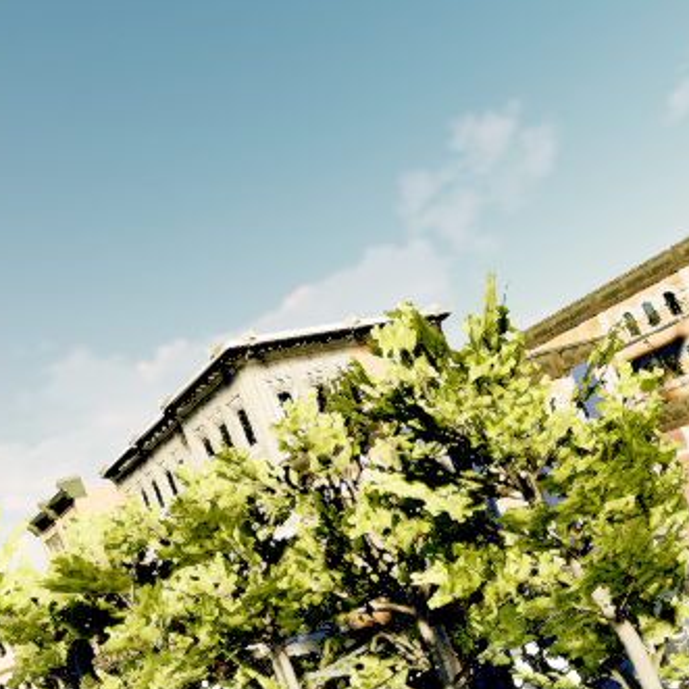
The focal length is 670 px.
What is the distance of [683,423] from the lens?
24301 mm

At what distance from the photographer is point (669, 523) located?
10466 mm

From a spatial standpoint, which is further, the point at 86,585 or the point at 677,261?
the point at 677,261

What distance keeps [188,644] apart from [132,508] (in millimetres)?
3921

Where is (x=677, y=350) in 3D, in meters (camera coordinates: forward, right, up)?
(29.32, 14.41, -0.52)

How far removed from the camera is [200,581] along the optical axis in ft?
56.2

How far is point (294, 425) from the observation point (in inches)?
565

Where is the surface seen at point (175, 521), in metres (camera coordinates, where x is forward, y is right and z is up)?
(19.64, -5.16, -5.48)

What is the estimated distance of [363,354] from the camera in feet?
90.3

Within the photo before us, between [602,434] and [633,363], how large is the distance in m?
21.9

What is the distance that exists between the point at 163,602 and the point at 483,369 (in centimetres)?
1901

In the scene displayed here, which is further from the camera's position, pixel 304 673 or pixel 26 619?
pixel 26 619

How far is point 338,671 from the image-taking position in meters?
17.7

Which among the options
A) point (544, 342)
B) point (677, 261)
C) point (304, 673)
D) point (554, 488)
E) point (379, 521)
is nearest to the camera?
point (554, 488)

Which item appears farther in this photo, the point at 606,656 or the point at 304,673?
the point at 304,673

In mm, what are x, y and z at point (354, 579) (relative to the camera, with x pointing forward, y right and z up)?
(14439, 229, -5401)

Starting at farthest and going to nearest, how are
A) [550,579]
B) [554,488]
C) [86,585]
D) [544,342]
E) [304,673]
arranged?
[544,342] > [86,585] > [304,673] > [550,579] > [554,488]

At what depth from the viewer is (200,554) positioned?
1748 centimetres

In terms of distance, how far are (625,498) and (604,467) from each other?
0.89 m

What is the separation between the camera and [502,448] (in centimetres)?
994

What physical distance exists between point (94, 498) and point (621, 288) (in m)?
30.9

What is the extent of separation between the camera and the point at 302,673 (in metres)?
19.1

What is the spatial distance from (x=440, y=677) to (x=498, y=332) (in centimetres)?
858
